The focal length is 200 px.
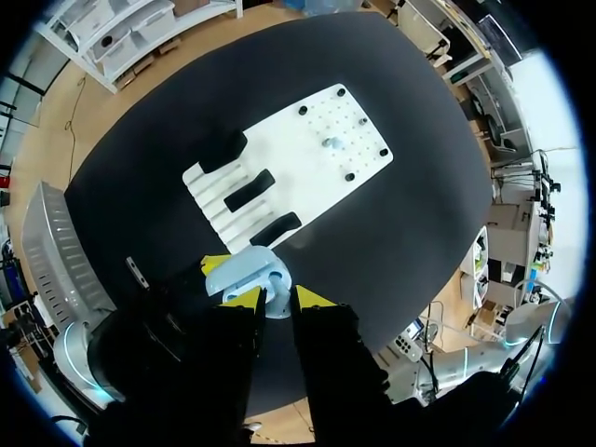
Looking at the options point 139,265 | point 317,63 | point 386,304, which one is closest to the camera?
point 139,265

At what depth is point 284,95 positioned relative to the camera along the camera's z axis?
0.868ft

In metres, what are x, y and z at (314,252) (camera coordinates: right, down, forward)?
(0.041, 0.052, 0.281)

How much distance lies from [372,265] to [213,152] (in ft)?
0.96

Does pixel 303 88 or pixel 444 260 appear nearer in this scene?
pixel 303 88

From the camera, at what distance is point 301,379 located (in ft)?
0.95

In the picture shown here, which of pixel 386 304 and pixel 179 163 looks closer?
pixel 179 163

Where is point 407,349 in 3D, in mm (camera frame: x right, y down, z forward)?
(346, 378, 385)

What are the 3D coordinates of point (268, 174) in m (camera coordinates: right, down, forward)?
(-0.020, -0.049, 0.223)

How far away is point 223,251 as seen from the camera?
262 mm

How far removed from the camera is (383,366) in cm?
41.6

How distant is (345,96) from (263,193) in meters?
0.21

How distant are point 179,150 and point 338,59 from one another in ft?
1.07

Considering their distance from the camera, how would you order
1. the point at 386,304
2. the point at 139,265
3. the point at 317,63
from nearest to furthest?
the point at 139,265
the point at 317,63
the point at 386,304

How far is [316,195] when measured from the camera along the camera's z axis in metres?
0.27

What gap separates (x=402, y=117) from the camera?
0.966 ft

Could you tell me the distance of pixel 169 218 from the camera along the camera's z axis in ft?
0.82

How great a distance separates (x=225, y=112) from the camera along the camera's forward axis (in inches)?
10.00

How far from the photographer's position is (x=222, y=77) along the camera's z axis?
249mm

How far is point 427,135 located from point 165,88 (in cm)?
50.8

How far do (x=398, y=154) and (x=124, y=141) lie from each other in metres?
0.47

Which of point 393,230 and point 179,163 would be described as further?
point 393,230

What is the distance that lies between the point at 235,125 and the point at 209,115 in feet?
0.15
